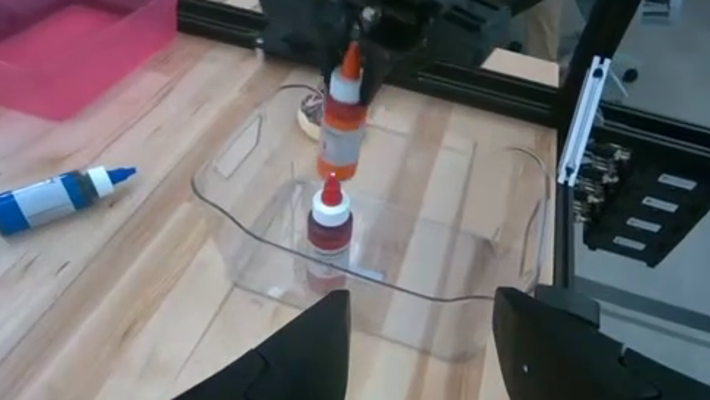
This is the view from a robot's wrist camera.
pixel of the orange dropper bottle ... [340, 117]
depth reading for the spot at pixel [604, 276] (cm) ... 155.6
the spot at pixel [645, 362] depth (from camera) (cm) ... 6.6
